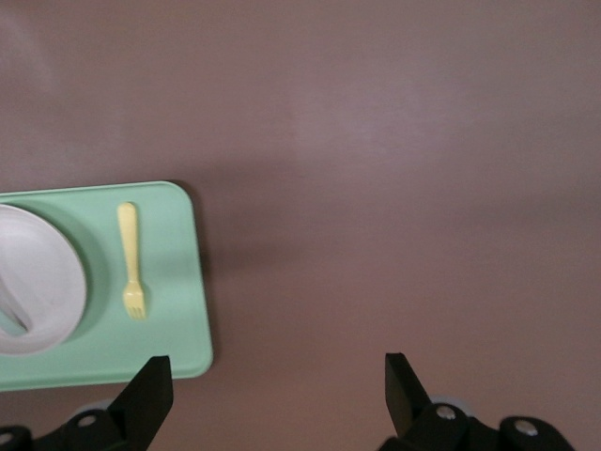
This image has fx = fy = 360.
Question: Left/right offset of the fork at (126, 211) with respect to the end effector in mm?
Answer: left by 204

Question: How far ahead of your fingertips is the fork at (126, 211), counting only the way the gripper faces in mm? Digits only.
Answer: 291

Question: Please say if the plate at (42, 276) is on the left or right of the tool.
Answer: left

Question: Current distance from fingertips to the tray at (109, 347) in mm? Digits only.
Answer: 421

